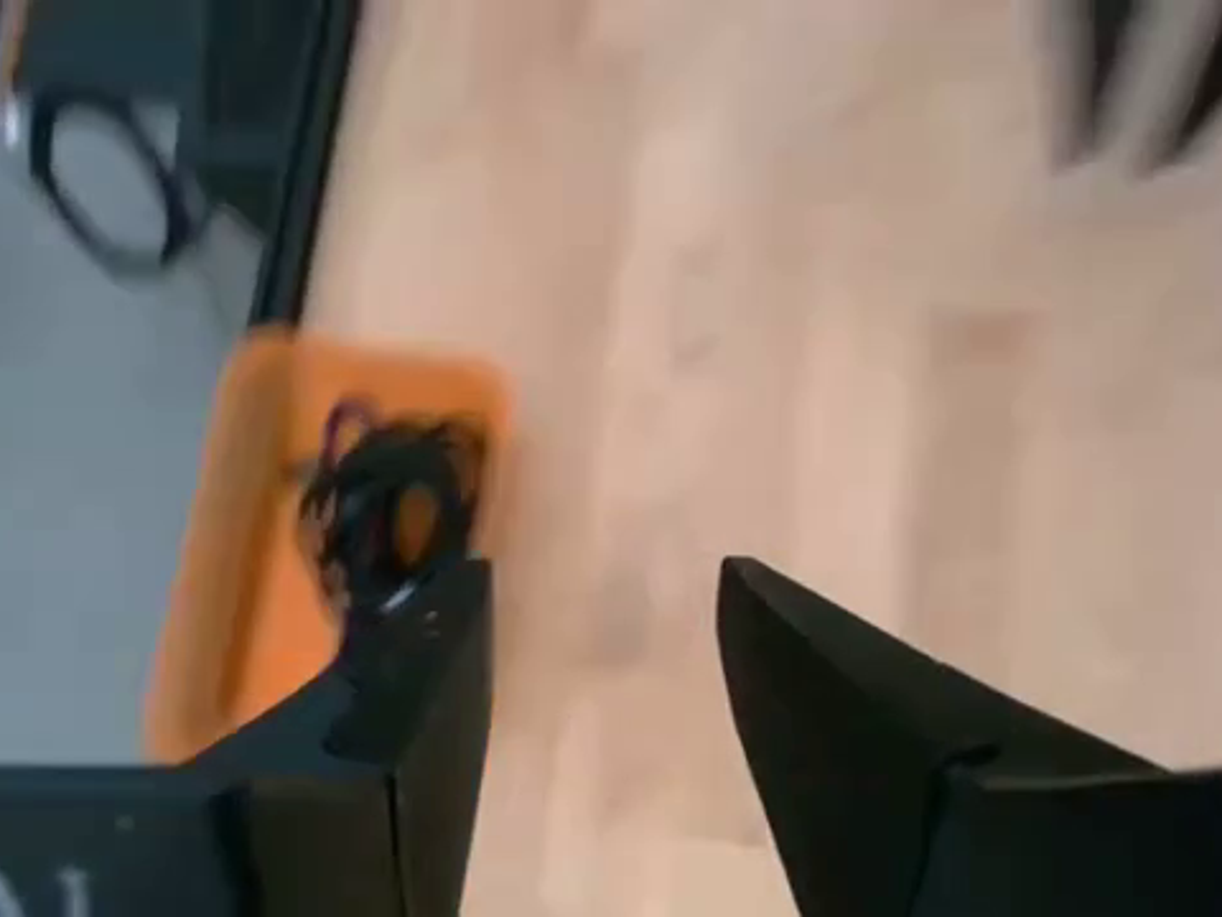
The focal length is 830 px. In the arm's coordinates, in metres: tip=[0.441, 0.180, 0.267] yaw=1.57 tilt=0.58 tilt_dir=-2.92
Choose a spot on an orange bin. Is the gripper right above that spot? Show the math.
Orange bin: pixel (227, 589)
Going straight down, the gripper lands at: (638, 635)
Offset right in the image: about -0.183 m
Offset up in the image: about 0.020 m
Image right, in the arm's axes = (cos(yaw), sin(yaw)) = (cos(1.57), sin(1.57)) = (0.001, 1.000)
Image up, in the arm's axes = (-sin(yaw), cos(yaw)) = (-1.000, 0.001)
Move = offset right * image right + offset up * image up = -0.183 * (0.001, 1.000) + 0.020 * (-1.000, 0.001) = (-0.020, -0.183) m
Goal = tip + move = (0.441, 0.180) + (-0.020, -0.183) = (0.421, -0.003) m
Distance to move = sqrt((-0.020)^2 + (-0.183)^2) = 0.184 m
Lined up (within 0.02 m)? 0.184 >= 0.02, so no
